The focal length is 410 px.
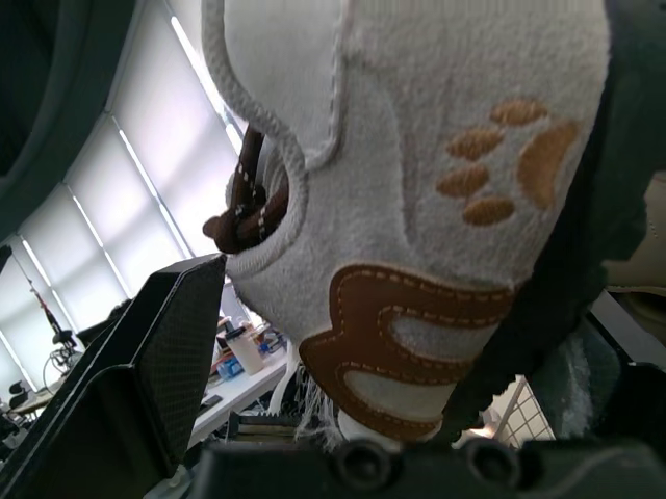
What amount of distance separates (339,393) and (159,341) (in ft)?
0.12

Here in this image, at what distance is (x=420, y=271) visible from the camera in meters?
0.06

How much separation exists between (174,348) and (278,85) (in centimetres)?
4.9

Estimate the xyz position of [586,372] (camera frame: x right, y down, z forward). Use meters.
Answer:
(0.043, 0.022, 0.069)

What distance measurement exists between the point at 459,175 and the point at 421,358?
0.03 meters

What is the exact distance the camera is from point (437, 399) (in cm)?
7.8

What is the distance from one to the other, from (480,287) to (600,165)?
0.085 feet

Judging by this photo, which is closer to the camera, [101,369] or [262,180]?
[101,369]

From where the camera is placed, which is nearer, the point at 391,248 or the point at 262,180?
the point at 391,248

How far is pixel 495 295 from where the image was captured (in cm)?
6.4

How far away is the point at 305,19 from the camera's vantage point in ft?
0.20

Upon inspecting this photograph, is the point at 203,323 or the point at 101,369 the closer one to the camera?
the point at 101,369

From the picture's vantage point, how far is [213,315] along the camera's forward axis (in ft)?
0.30

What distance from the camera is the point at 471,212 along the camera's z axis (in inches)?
2.38

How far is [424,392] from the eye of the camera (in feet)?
0.25

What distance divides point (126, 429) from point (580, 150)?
0.08 m

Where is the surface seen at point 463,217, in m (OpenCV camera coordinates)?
(0.019, -0.004, 0.061)

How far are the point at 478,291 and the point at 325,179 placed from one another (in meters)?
0.03

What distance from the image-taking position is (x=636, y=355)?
6.1cm

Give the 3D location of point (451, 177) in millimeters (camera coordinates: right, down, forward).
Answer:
(17, -10, 60)

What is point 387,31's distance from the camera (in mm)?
56
